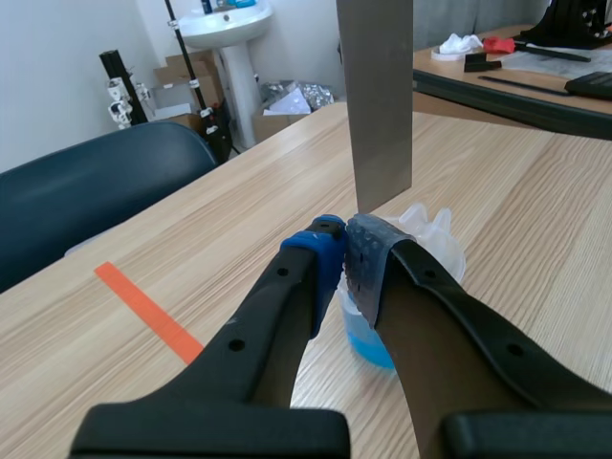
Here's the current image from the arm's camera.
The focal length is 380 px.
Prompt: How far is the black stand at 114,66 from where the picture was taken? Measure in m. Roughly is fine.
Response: Somewhere near 1.52 m.

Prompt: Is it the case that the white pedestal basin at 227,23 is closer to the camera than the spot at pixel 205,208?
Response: no

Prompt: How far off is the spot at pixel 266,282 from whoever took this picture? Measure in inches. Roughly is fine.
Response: That's 4 in.

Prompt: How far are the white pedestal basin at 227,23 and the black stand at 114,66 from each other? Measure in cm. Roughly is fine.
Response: I'd say 75 cm.

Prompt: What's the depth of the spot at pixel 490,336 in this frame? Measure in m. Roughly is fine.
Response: The camera is 0.07 m from the spot at pixel 490,336.

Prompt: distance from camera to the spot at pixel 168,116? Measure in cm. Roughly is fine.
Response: Close to 196 cm.

